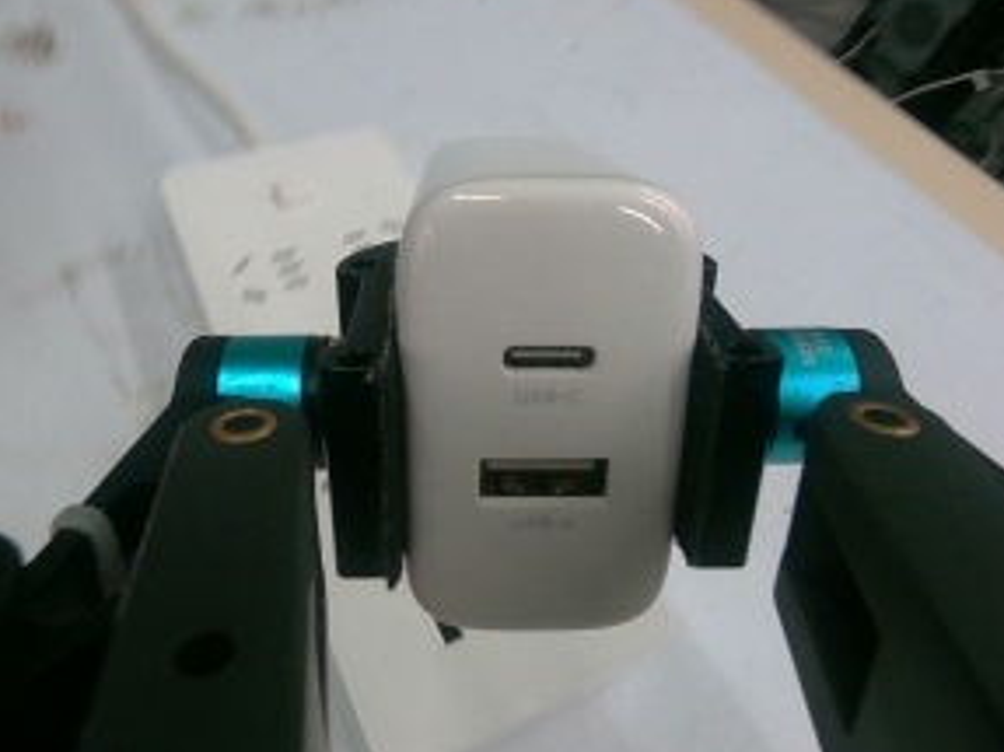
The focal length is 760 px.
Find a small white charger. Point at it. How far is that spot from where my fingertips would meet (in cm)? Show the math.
Where the fingertips would meet: pixel (517, 389), depth ≈ 11.2 cm
Small white charger: pixel (547, 449), depth ≈ 8.6 cm
Forward = object depth - fingertip depth = 8.6 - 11.2 = -2.6 cm
Right of the fingertips ≈ 0.1 cm
Down from the fingertips ≈ 0.5 cm
Total distance = √(forward² + right² + down²) = √((-2.6)² + 0.1² + 0.5²) = 2.6 cm
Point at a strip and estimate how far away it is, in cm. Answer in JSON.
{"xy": [271, 229], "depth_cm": 26.4}
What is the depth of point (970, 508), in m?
0.06
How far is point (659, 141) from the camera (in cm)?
36.8
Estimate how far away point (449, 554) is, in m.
0.09
